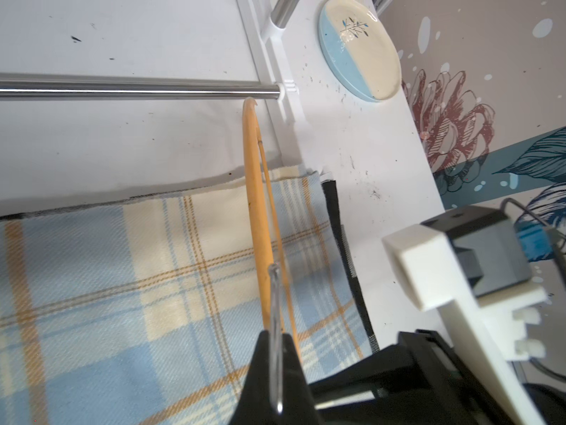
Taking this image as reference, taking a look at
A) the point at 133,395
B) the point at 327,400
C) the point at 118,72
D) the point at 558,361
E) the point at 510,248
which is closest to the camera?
the point at 510,248

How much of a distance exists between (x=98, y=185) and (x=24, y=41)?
0.488ft

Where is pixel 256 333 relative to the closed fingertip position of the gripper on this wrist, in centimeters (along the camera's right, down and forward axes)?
(-2.5, 6.7, 14.9)

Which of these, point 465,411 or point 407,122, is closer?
point 465,411

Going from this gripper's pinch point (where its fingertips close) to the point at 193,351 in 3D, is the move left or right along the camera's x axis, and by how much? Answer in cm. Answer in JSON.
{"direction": "left", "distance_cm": 8.0}

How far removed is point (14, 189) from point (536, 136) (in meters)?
0.720

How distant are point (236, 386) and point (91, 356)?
4.89 inches

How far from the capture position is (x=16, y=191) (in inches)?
7.87

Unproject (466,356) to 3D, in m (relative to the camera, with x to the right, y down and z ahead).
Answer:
(0.092, 0.067, 0.123)

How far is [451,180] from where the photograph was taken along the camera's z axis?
21.61 inches

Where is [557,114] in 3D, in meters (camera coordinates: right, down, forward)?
(0.449, -0.151, 0.399)

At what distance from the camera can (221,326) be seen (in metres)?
0.233

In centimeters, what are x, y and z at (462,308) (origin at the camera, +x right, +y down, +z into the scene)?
(7.5, 3.7, 10.3)

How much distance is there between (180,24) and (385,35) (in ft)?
1.402

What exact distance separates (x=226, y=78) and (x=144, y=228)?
221mm

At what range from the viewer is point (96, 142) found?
235 mm

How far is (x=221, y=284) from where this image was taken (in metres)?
0.238

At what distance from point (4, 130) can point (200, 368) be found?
265mm

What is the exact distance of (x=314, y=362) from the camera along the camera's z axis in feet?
0.885

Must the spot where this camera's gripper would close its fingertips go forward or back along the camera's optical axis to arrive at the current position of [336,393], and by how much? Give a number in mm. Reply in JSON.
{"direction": "forward", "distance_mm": 40}

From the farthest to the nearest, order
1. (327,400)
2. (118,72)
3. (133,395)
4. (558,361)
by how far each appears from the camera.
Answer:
1. (558,361)
2. (118,72)
3. (133,395)
4. (327,400)

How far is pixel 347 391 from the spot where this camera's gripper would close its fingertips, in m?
0.071

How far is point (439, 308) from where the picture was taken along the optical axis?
121 mm

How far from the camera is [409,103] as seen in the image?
591 millimetres

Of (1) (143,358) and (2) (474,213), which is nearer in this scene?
(2) (474,213)

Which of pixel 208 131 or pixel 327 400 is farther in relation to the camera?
pixel 208 131

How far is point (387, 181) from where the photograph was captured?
0.437 m
